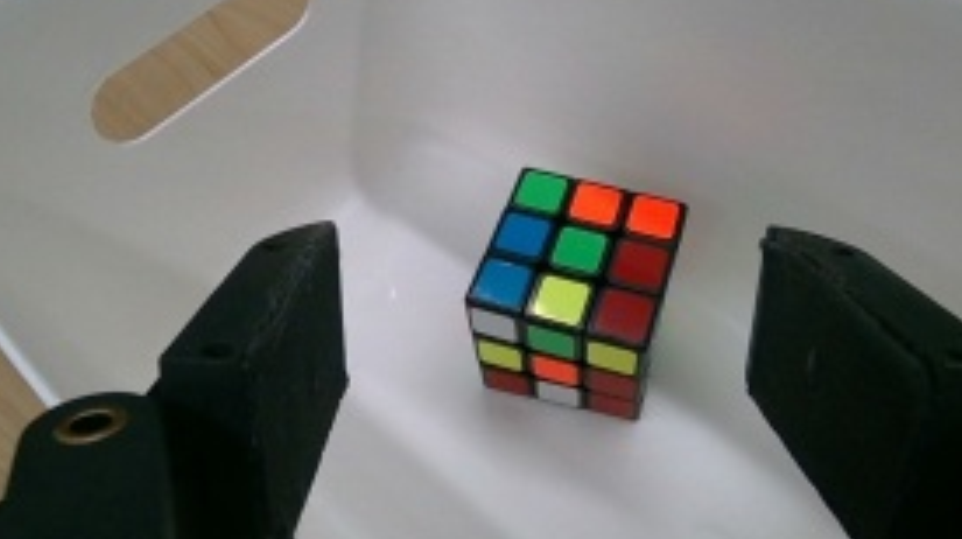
**If the cube at pixel <571, 281> and the oval handle cut-out at pixel <246, 22> swapped places, would the cube at pixel <571, 281> end up closer to the camera than it is now?
a: no
b: yes**
a

**If they were matching objects, which would take up fewer pixels in this wrist-camera shot, the cube at pixel <571, 281> or the oval handle cut-out at pixel <246, 22>?
a: the oval handle cut-out
b: the cube**
a

**To tow the cube at pixel <571, 281> farther from the oval handle cut-out at pixel <246, 22>, which way should the robot drag it, left or right?
a: left
b: right**
b

**A vertical partition drawn in the image halfway between the oval handle cut-out at pixel <246, 22> and the cube at pixel <571, 281> splits the picture in two. Which part holds the oval handle cut-out at pixel <246, 22>: left or right?
a: left
b: right**
a

**Treating the image as a 2D array with row 0 at the bottom, is the cube at pixel <571, 281> in a higher-numbered row than the oval handle cut-out at pixel <246, 22>?
a: yes
b: no**
b

